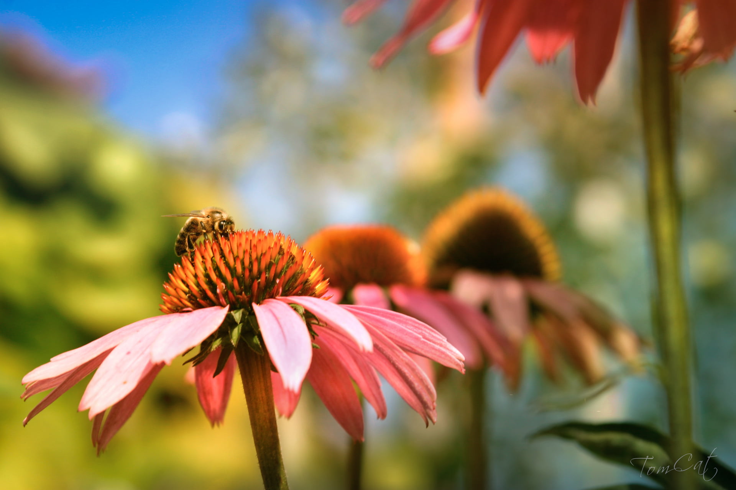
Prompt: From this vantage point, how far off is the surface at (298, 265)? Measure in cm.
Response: Around 17cm.

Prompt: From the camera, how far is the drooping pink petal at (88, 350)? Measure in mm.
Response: 152mm.

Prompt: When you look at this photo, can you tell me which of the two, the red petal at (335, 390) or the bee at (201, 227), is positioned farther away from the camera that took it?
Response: The bee.

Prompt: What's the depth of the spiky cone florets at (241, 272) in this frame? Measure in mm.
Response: 167mm, roughly.

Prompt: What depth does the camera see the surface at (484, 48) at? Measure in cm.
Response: The depth is 19cm.

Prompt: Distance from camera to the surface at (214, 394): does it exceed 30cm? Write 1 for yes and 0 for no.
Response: 0

